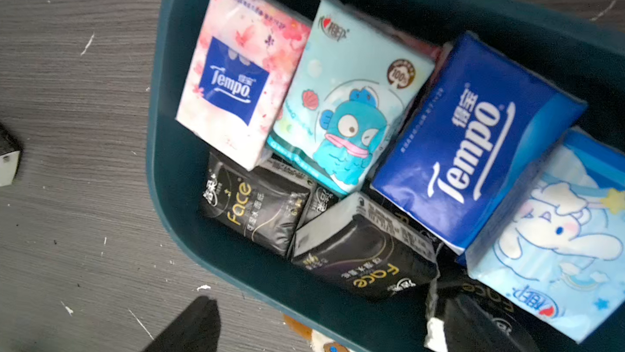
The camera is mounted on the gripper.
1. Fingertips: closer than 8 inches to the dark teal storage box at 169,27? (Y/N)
Y
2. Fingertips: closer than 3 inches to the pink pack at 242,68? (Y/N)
N
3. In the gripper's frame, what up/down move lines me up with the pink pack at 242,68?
up by 2.2 inches
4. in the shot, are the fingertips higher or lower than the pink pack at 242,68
lower
